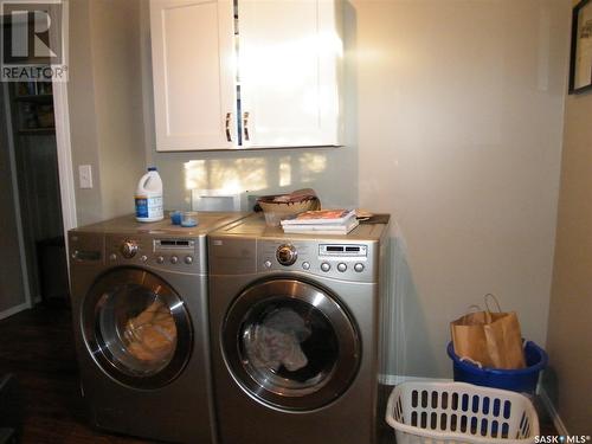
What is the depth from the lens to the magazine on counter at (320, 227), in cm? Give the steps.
Edges: (282, 230), (358, 224)
Real size parallel to the image plane: about 29.3 cm
Size in the image = sqrt((358 - 282)^2 + (230 - 224)^2) = 76 px
Focal length: about 420 px
Distance from the camera = focal length * real size / size in the image = 420 * 29.3 / 76 = 161.9 cm
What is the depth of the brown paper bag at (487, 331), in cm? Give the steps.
Edges: (450, 330), (521, 330)
Real size parallel to the image plane: about 30.8 cm
Size in the image = 521 - 450 = 71 px
Distance from the camera = focal length * real size / size in the image = 420 * 30.8 / 71 = 182.2 cm
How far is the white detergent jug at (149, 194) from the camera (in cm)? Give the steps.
Edges: (149, 167), (149, 222)
Real size parallel to the image plane: about 26.0 cm
Size in the image = 222 - 167 = 55 px
Distance from the camera = focal length * real size / size in the image = 420 * 26.0 / 55 = 198.5 cm
